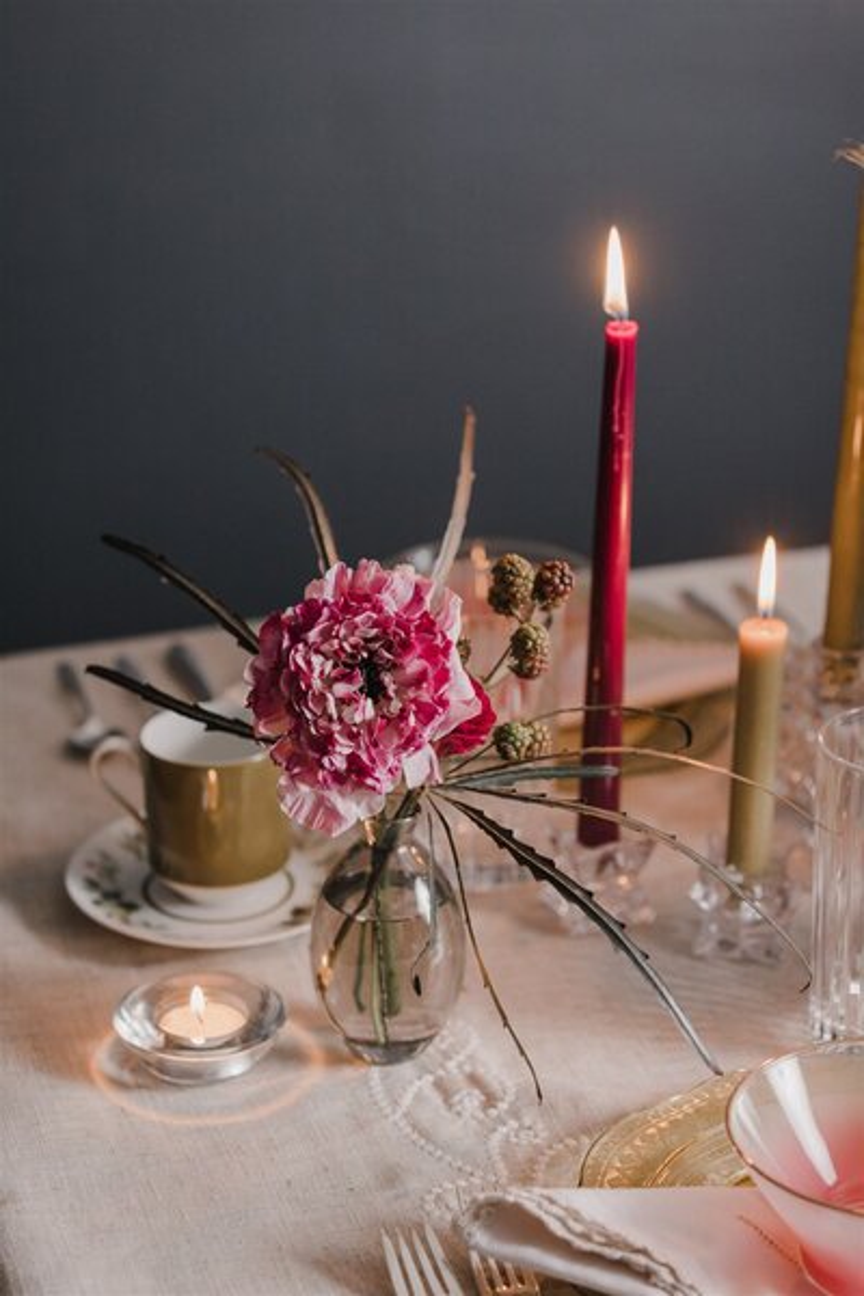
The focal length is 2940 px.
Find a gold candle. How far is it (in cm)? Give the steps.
Pixel: (757, 726)
Edges: (748, 878), (770, 536)
Size in the image = √((770 − 748)² + (878 − 536)²) = 343 px
True size ≈ 18.1 cm
Depth = focal length × true size ÷ size in the image = 2940 × 18.1 ÷ 343 = 155.1 cm
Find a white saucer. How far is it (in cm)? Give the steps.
Pixel: (167, 914)
Edges: (65, 878), (307, 921)
Size in the image = √((307 − 65)² + (921 − 878)²) = 246 px
True size ≈ 13.4 cm
Depth = focal length × true size ÷ size in the image = 2940 × 13.4 ÷ 246 = 160.1 cm
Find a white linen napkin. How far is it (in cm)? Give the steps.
Pixel: (640, 1240)
Edges: (463, 1223), (795, 1253)
Size in the image = √((795 − 463)² + (1253 − 1223)²) = 333 px
True size ≈ 14.6 cm
Depth = focal length × true size ÷ size in the image = 2940 × 14.6 ÷ 333 = 128.9 cm
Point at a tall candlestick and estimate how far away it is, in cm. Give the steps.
Pixel: (610, 549)
Edges: (597, 843), (614, 230)
Size in the image = √((614 − 597)² + (843 − 230)²) = 613 px
True size ≈ 32.4 cm
Depth = focal length × true size ÷ size in the image = 2940 × 32.4 ÷ 613 = 155.4 cm
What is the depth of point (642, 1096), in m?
1.433
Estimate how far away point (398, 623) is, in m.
1.319
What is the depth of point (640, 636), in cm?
188.2
